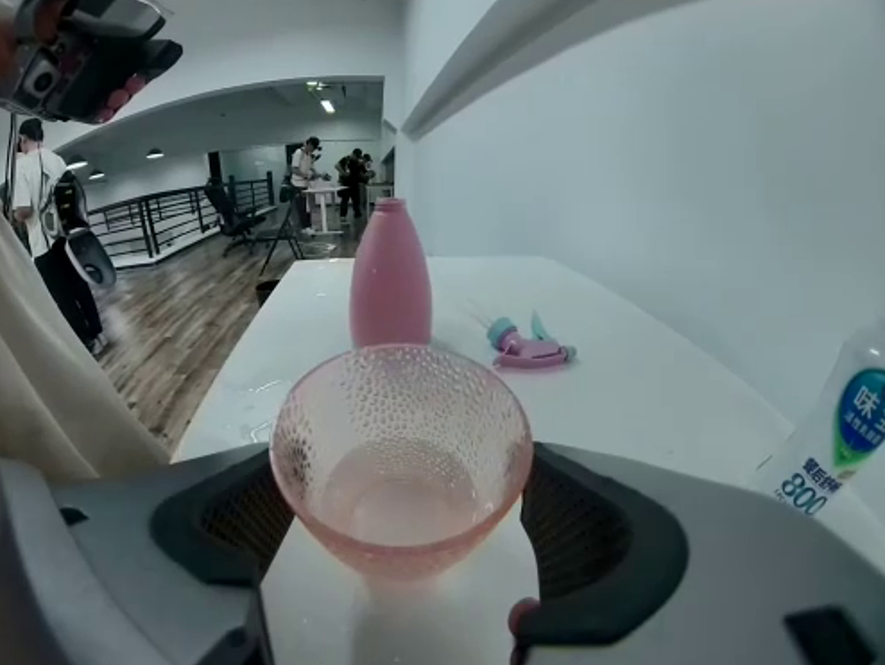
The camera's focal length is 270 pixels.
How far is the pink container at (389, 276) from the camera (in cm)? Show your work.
Real size ≈ 6.5 cm
Opposite edges: (353, 272), (427, 272)
Size in the image = 427 - 353 = 74 px
Depth = focal length * real size / size in the image = 270 * 6.5 / 74 = 23.7 cm
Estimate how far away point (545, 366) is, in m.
0.256
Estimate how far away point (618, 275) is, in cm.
46.1
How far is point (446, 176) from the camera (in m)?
1.671
